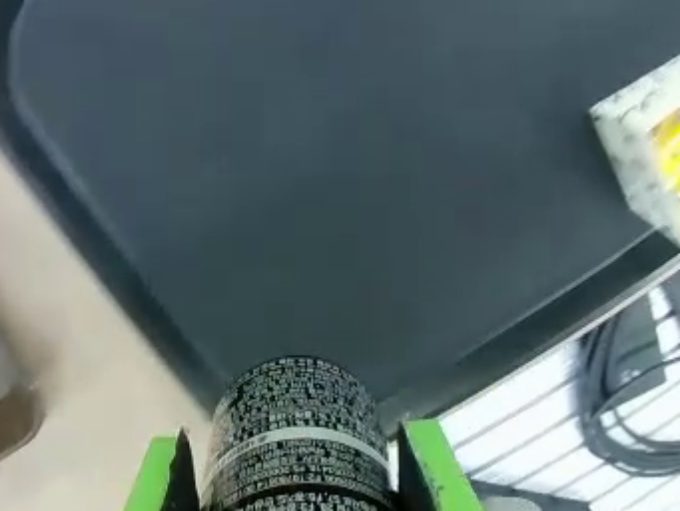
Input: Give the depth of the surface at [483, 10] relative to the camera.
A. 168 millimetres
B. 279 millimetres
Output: B
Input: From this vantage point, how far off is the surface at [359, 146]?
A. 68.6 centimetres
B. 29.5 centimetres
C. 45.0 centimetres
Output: B
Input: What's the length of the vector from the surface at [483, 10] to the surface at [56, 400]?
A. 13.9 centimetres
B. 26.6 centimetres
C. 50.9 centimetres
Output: B
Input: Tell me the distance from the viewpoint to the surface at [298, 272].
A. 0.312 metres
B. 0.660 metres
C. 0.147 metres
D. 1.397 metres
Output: A
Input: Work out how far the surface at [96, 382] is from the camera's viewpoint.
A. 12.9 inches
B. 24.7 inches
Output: A
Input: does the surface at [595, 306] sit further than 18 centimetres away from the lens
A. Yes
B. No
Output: A
